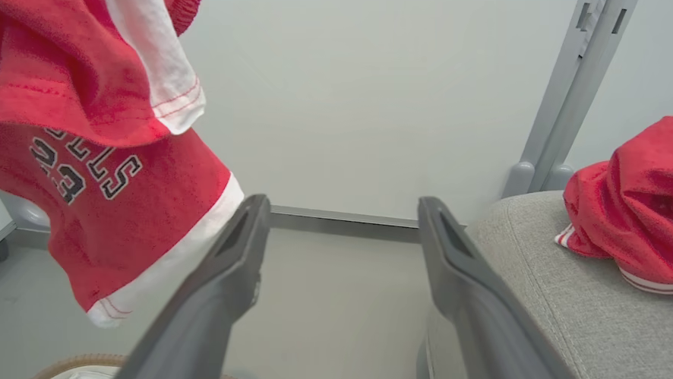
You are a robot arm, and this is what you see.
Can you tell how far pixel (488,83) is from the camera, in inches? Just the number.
23.7
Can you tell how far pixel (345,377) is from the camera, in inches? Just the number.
22.4
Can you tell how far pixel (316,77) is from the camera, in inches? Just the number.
24.4
